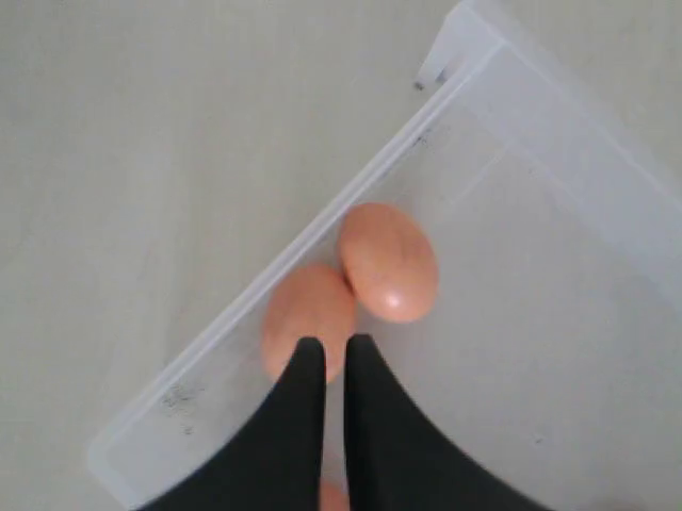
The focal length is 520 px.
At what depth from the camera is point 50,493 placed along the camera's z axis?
256mm

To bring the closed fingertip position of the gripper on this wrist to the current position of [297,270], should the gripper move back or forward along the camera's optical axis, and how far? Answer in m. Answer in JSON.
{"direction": "forward", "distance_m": 0.124}

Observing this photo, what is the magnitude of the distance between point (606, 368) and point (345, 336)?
147mm

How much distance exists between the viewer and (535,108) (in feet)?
0.919

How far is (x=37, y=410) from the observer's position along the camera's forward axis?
0.260 metres

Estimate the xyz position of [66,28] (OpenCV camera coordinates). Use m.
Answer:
(-0.144, -0.109, 0.281)

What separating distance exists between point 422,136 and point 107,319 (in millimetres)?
189

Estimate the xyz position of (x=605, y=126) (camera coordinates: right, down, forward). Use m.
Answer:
(0.147, -0.059, 0.293)

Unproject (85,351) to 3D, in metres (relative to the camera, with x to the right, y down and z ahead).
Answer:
(-0.127, 0.059, 0.265)

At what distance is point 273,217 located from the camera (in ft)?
0.905

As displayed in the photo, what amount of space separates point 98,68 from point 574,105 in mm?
256

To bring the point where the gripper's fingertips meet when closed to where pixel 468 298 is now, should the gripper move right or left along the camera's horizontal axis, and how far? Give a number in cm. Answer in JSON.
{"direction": "right", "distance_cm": 6.8}

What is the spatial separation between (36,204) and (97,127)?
0.050 metres

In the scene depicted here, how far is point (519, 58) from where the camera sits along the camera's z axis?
287 millimetres

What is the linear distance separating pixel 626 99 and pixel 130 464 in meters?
0.324

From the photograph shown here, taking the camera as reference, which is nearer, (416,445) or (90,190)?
(416,445)

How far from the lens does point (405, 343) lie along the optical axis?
0.272 metres

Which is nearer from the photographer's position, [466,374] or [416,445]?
[416,445]

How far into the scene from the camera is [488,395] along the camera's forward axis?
0.272 metres

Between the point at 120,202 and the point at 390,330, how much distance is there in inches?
6.08

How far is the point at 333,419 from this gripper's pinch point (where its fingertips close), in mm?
160

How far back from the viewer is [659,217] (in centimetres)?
26.8

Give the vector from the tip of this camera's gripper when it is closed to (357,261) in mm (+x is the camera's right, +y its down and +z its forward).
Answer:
(9, -19, 115)

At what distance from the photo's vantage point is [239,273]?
27.2 cm

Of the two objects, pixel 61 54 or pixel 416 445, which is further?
pixel 61 54
